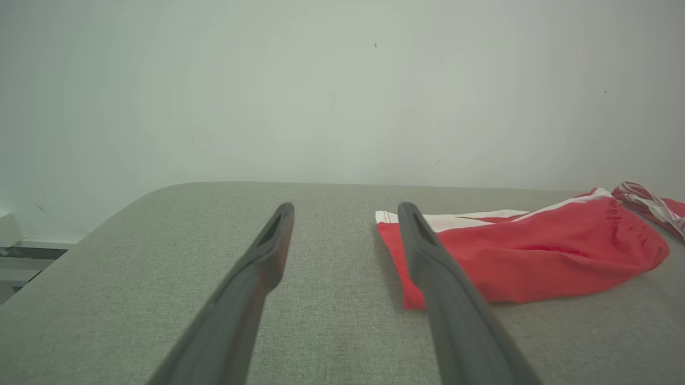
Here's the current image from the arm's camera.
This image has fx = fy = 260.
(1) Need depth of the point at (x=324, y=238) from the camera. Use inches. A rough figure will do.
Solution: Looks like 12 inches.
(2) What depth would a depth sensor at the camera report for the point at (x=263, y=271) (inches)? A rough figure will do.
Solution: Estimated at 3 inches.
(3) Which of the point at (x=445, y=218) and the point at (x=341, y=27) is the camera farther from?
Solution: The point at (x=341, y=27) sits farther back.
